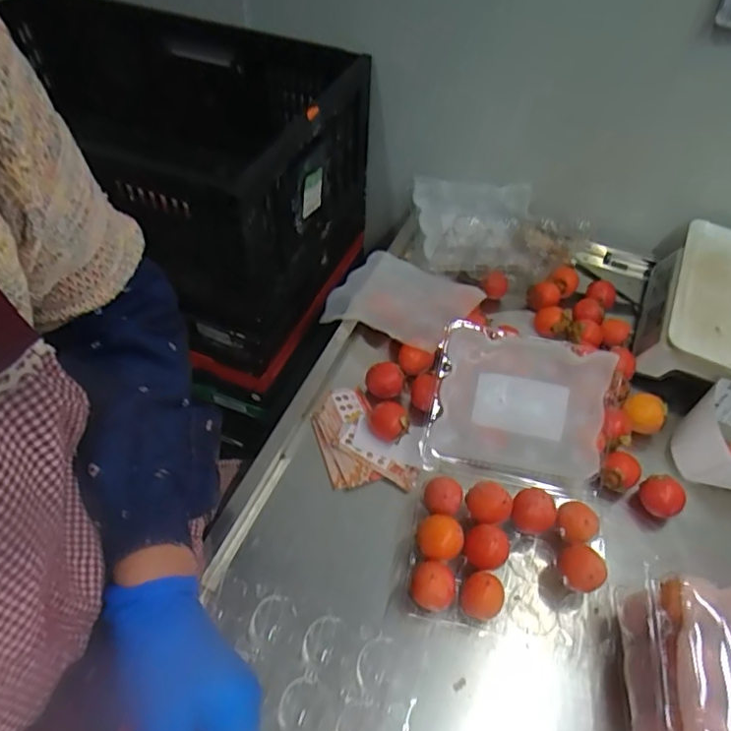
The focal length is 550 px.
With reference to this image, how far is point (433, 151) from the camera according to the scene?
112.5cm

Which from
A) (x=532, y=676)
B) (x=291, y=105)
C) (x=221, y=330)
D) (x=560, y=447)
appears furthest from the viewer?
(x=291, y=105)

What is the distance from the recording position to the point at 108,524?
13.45 inches

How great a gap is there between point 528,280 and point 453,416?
33.1cm

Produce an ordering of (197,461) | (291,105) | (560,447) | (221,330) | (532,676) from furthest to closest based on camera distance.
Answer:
(291,105), (221,330), (560,447), (532,676), (197,461)

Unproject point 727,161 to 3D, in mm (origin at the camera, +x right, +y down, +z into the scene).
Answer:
(569, -320, 855)

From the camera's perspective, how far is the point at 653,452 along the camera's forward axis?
655mm

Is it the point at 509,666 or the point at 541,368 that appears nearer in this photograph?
the point at 509,666

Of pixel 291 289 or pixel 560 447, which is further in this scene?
pixel 291 289

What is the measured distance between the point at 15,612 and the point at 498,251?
2.301ft

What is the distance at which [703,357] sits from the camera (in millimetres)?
636

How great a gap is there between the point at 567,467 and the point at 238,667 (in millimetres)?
405

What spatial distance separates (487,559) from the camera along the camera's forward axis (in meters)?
0.516

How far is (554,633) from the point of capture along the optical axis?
0.490 meters

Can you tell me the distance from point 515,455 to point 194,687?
0.395 metres

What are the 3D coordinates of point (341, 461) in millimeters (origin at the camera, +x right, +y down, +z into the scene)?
(-26, 105, 598)

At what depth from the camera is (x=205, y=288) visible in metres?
0.706

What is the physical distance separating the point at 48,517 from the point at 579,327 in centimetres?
66.0

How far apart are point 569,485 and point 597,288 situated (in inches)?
12.28

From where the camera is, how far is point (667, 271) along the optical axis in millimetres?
842

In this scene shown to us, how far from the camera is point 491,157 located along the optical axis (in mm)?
1094

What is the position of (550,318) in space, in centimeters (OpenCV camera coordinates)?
(24.9, -6.4, 73.5)
